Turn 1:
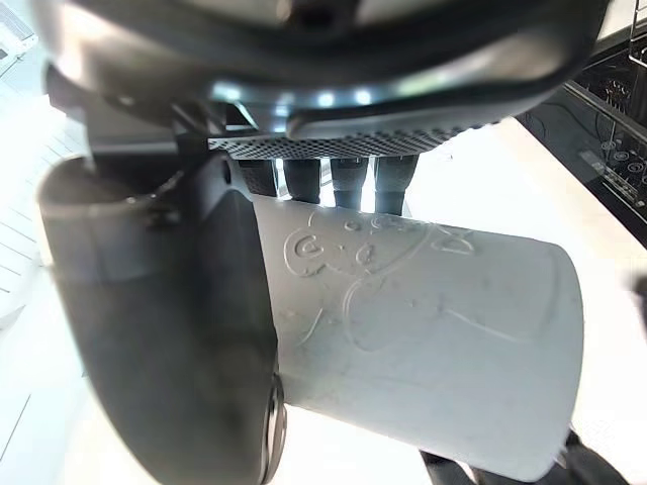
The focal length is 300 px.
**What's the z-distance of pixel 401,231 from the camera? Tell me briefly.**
Around 3.9 inches.

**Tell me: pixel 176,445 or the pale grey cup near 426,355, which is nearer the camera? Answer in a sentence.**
The nearer one is pixel 176,445.

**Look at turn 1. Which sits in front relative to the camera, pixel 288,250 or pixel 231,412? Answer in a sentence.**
Pixel 231,412 is the nearer one.

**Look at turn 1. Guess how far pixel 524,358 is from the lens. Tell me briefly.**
Depth: 2.9 inches.

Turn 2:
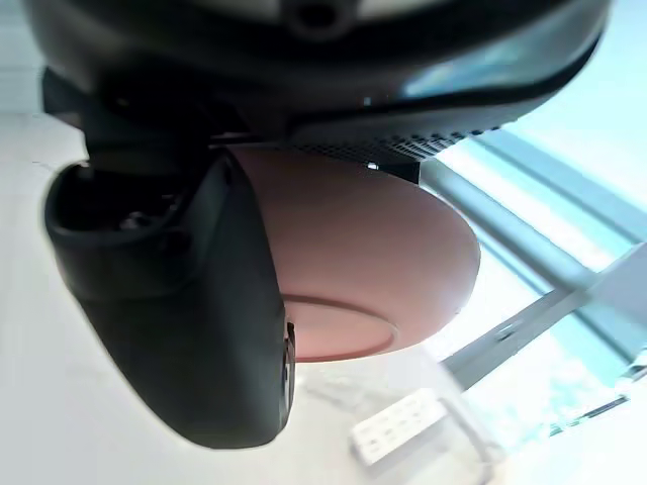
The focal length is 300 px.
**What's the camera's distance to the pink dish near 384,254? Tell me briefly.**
Around 3.7 inches.

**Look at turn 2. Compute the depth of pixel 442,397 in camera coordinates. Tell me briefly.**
28.6 inches or so.

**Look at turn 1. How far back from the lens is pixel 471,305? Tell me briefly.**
Roughly 3.2 inches from the viewpoint.

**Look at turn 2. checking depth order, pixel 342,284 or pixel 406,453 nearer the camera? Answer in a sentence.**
Pixel 342,284 is closer.

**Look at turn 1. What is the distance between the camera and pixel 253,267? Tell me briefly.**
Roughly 2.7 inches from the viewpoint.

